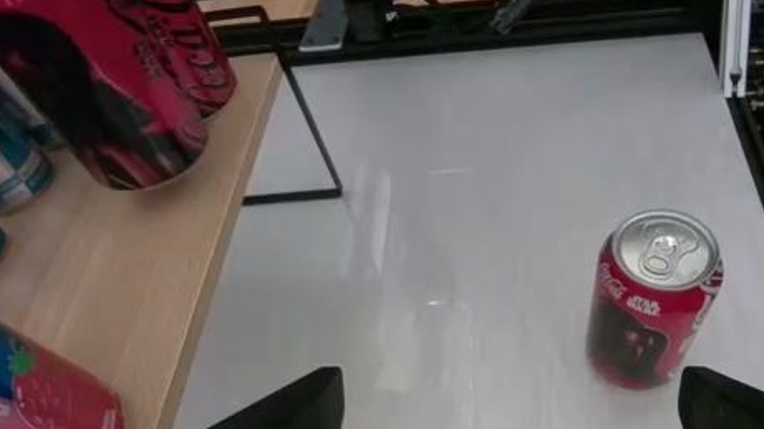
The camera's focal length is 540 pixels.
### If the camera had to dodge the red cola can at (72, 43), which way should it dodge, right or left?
Right.

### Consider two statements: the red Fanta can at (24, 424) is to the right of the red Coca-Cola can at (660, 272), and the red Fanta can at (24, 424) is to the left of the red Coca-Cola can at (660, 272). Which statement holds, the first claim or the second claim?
The second claim.

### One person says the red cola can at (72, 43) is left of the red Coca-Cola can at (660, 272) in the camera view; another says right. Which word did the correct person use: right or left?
Left.

